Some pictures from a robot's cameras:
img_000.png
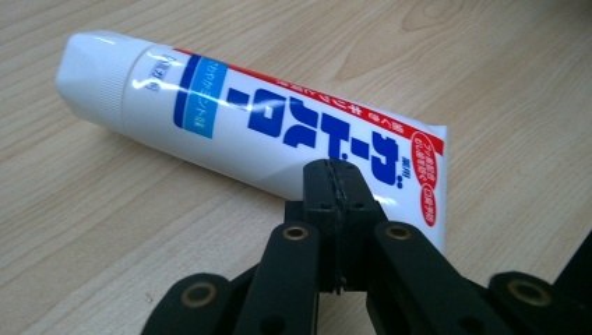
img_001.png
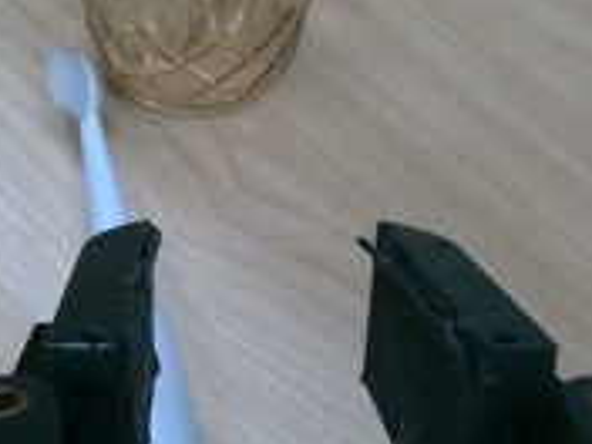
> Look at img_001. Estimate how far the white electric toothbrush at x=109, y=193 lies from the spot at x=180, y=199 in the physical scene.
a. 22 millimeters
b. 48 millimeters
a. 22 millimeters
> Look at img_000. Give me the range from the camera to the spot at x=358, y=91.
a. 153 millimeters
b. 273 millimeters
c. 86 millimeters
a. 153 millimeters
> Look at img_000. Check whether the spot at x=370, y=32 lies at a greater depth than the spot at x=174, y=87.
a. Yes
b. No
a. Yes
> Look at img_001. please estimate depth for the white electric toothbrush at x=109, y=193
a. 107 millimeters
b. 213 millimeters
b. 213 millimeters
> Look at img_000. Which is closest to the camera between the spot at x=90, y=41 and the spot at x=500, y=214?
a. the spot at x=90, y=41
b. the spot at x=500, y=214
a. the spot at x=90, y=41
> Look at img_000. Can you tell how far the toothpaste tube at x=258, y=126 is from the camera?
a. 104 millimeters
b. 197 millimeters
a. 104 millimeters
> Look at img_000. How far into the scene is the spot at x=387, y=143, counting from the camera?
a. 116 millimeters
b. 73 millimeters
a. 116 millimeters
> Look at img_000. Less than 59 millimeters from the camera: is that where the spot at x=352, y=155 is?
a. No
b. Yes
a. No
